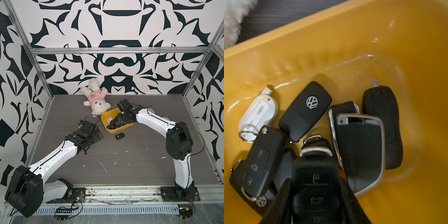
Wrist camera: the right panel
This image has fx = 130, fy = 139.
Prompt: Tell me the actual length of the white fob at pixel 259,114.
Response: 5.2 centimetres.

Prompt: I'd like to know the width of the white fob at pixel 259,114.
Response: 2.8 centimetres.

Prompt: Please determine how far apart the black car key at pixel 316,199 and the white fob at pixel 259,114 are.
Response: 9.9 centimetres.

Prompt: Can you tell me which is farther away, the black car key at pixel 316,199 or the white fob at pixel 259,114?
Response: The white fob.

